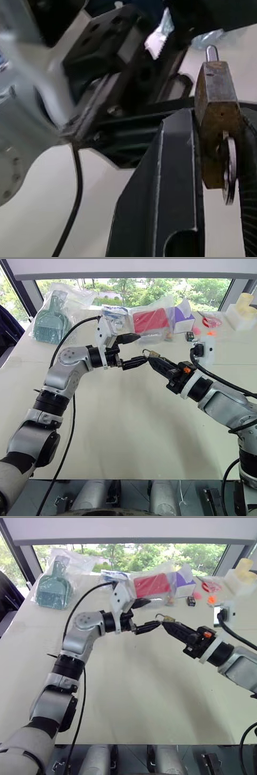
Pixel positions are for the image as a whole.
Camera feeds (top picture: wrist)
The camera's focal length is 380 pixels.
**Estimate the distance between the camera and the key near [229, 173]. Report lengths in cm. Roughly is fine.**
8 cm

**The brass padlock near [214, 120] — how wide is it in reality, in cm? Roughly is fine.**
1 cm

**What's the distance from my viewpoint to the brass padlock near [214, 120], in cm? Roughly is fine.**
9 cm

